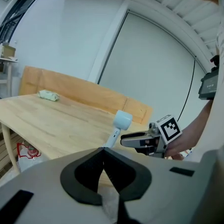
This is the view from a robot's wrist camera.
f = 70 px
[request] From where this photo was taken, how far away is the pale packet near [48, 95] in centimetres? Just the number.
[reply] 49.2
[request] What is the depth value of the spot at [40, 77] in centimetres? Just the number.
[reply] 68.7
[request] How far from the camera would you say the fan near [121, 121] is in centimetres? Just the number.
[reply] 25.1
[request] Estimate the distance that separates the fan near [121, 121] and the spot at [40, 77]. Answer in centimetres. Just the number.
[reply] 119.2
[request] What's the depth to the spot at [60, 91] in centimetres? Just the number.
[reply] 77.9
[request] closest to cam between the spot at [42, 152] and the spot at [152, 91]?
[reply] spot at [42, 152]
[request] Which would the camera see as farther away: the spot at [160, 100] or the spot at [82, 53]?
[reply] spot at [160, 100]
